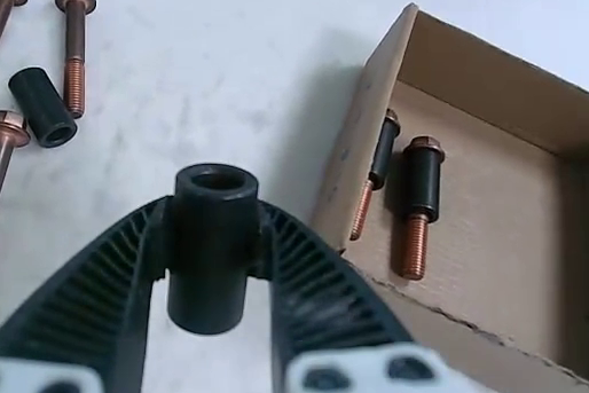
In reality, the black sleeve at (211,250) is 2.2 centimeters wide.
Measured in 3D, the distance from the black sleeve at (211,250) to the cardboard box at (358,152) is 12.5 centimeters.
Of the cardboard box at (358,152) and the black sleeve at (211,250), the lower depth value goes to the black sleeve.
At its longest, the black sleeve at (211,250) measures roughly 4.2 centimeters.
